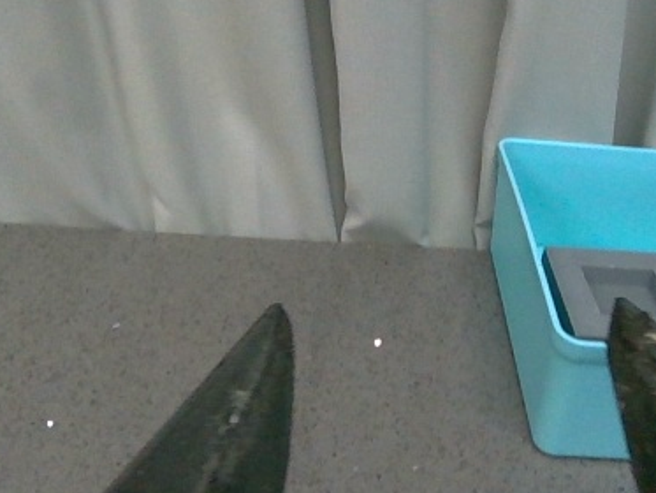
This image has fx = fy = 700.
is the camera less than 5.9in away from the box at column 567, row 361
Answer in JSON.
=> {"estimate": false}
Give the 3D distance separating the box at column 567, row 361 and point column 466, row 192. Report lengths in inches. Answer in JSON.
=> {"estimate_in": 9.8}
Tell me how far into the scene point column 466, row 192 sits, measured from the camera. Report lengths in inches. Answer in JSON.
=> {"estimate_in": 23.6}
